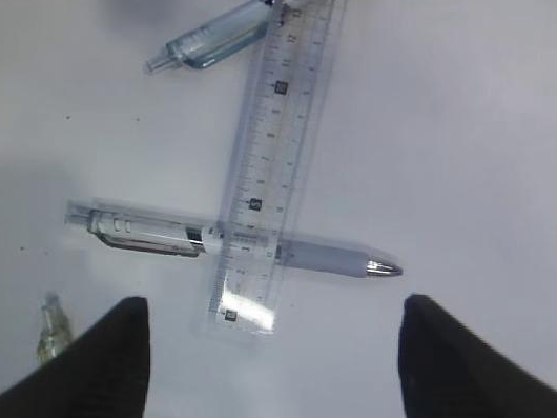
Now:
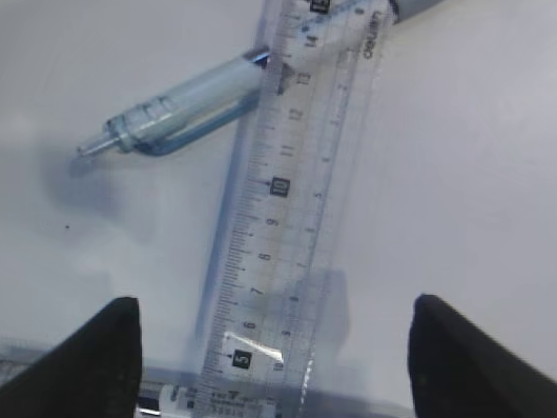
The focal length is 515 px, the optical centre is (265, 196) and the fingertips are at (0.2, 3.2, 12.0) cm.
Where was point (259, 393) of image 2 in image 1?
[266, 227]
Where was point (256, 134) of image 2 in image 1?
[265, 52]
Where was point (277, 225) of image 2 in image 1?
[279, 114]
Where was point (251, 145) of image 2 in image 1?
[262, 60]
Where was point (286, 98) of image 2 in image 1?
[285, 27]
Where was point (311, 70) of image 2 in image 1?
[302, 7]
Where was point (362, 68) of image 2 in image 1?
[335, 6]
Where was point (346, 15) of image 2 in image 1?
out of view
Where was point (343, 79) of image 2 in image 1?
[323, 13]
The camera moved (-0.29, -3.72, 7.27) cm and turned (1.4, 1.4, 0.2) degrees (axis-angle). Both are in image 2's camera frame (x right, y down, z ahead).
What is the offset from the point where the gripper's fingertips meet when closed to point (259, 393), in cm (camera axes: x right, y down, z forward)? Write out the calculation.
Same point in image 1: (266, 227)
Lens distortion: small
With the camera's turn undone = (266, 227) rotated by (-1.4, -1.4, -0.2) degrees = (254, 240)
Disparity in y = 240 - 393 = -153 px
Pixels from centre = 240 - 196 = 44 px
Depth = (focal length * move down - pixels from centre * move ahead) / disparity = (515 * (-3.72) - 44 * 7.27) / (-153) = (-1915.8 - 319.88) / (-153) = -2235.68 / (-153) = 14.6 cm
Right of the camera = (x - centre x) * depth / focal length = (259 - 265) * 14.6 / 515 = -0.2 cm
Down from the camera = (y - centre y) * depth / focal length = (393 - 196) * 14.6 / 515 = 5.6 cm
Offset = (right, down, depth) - fingertips = (-0.2, 5.6, 14.6) - (0.2, 3.2, 12.0) = (-0.4, 2.4, 2.6) cm
Between the fingers? no
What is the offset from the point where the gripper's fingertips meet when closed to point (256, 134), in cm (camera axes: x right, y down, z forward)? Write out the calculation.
Same point in image 1: (265, 52)
Lens distortion: small
With the camera's turn undone = (265, 52) rotated by (-1.4, -1.4, -0.2) degrees = (252, 65)
Disparity in y = 65 - 134 = -69 px
Pixels from centre = 65 - 196 = -131 px
Depth = (focal length * move down - pixels from centre * move ahead) / disparity = (515 * (-3.72) - (-131) * 7.27) / (-69) = (-1915.8 - (-952.37)) / (-69) = -963.43 / (-69) = 14.0 cm
Right of the camera = (x - centre x) * depth / focal length = (256 - 265) * 14.0 / 515 = -0.2 cm
Down from the camera = (y - centre y) * depth / focal length = (134 - 196) * 14.0 / 515 = -1.7 cm
Offset = (right, down, depth) - fingertips = (-0.2, -1.7, 14.0) - (0.2, 3.2, 12.0) = (-0.4, -4.9, 2.0) cm
Between the fingers? no
